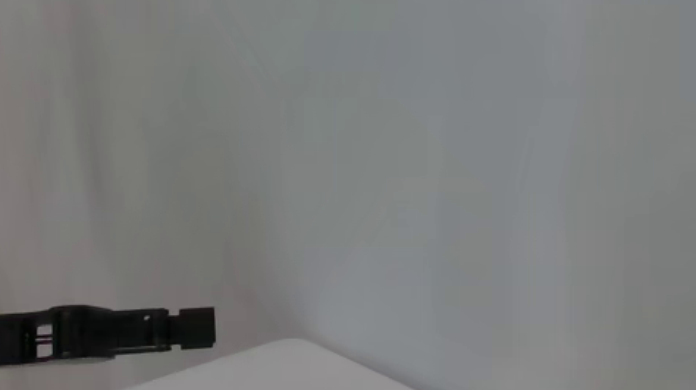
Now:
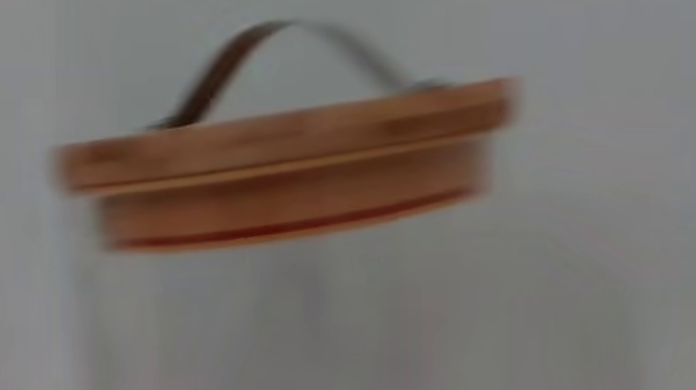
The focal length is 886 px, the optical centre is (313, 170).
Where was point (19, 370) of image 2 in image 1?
[488, 238]
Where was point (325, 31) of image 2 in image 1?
out of view
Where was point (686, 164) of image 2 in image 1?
out of view
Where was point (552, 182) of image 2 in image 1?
out of view
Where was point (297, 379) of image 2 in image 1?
out of view
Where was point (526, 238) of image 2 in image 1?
out of view
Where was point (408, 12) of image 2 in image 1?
out of view
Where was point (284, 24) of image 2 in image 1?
out of view
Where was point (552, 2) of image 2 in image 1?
out of view
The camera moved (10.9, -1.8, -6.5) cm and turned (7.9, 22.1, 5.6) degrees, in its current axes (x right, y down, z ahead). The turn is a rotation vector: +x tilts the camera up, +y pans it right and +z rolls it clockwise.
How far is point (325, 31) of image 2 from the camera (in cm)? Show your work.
Same point in image 1: out of view, so can't triangulate
Estimated depth ≈ 49.2 cm
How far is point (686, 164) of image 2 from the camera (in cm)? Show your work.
Same point in image 1: out of view, so can't triangulate
Estimated depth ≈ 40.6 cm
